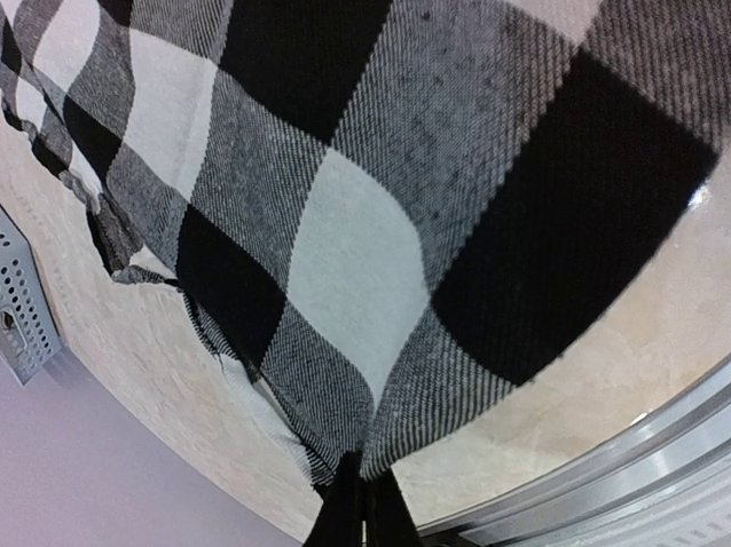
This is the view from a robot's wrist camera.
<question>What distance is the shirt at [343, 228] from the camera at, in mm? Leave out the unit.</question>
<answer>100</answer>
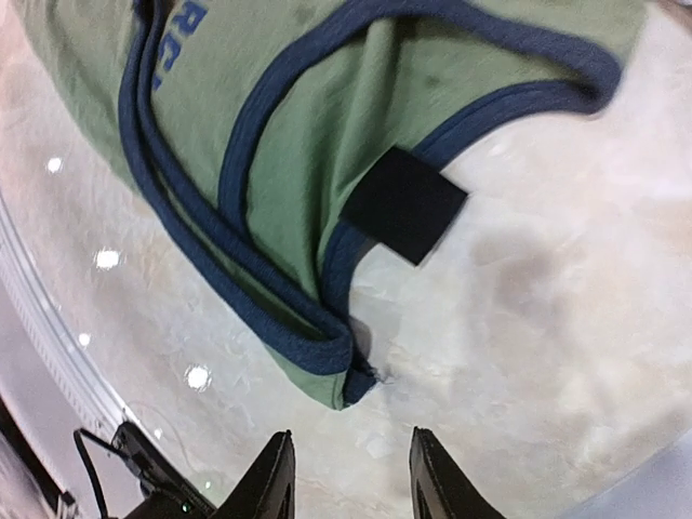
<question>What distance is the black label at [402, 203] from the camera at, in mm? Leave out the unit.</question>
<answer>151</answer>
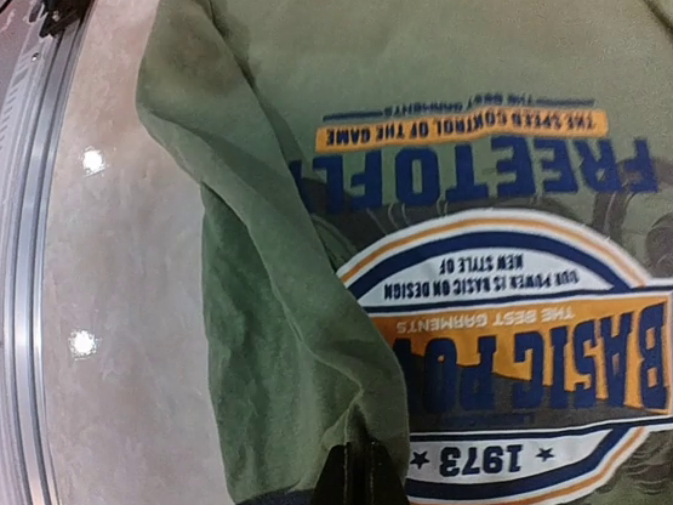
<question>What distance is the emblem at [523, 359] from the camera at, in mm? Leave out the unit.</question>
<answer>144</answer>
